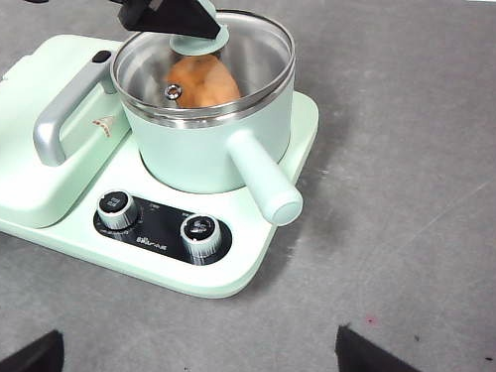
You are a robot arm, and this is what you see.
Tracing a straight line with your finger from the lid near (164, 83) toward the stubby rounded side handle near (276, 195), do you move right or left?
Right

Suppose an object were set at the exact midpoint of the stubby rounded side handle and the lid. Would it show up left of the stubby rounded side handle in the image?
Yes

